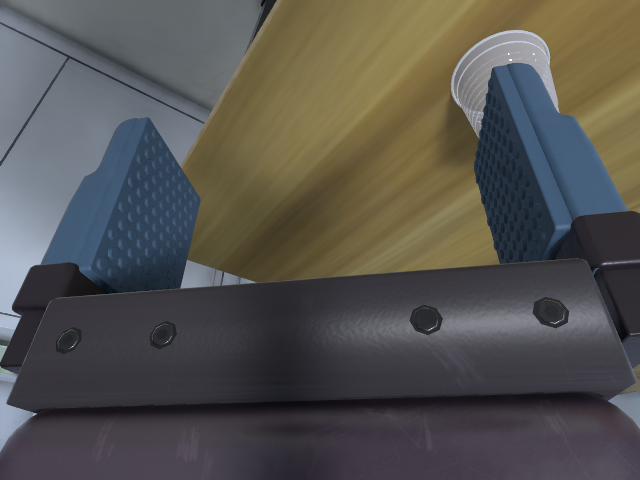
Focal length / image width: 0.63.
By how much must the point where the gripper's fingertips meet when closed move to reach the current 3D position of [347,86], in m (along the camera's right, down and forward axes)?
(0.021, -0.091, 0.197)

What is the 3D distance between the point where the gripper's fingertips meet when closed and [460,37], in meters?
0.222

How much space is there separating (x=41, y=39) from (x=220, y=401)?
4.226 feet

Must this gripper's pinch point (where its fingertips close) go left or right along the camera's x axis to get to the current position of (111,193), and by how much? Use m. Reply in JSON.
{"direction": "left", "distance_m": 0.053}

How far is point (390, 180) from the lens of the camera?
41.2 cm

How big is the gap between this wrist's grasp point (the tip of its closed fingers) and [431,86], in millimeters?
233

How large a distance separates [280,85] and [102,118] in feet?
2.903

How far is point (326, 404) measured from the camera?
6.0 centimetres

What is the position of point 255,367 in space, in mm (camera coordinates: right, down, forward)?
(-10, 20, 63)

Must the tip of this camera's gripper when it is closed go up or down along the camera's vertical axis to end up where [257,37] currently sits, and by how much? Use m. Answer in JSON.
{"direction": "up", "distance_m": 0.120}

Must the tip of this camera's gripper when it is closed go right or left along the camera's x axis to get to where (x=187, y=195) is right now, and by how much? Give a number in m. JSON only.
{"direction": "left", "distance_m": 0.045}

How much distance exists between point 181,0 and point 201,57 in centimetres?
14.8

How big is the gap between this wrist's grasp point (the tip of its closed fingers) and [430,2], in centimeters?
20.6

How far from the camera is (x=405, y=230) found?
18.95 inches

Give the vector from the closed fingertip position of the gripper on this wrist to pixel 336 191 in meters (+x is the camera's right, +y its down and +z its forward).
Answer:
(0.017, -0.020, 0.299)

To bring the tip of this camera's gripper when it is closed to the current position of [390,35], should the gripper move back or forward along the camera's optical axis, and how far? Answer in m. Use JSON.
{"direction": "forward", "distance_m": 0.163}

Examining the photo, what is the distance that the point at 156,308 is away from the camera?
7.2cm

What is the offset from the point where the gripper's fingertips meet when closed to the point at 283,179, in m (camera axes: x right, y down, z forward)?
(-0.037, -0.031, 0.285)

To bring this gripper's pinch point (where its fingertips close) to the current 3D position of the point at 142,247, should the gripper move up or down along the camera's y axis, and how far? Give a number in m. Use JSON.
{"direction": "down", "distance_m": 0.032}

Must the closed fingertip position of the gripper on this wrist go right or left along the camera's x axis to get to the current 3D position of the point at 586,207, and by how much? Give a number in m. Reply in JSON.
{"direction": "right", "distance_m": 0.049}
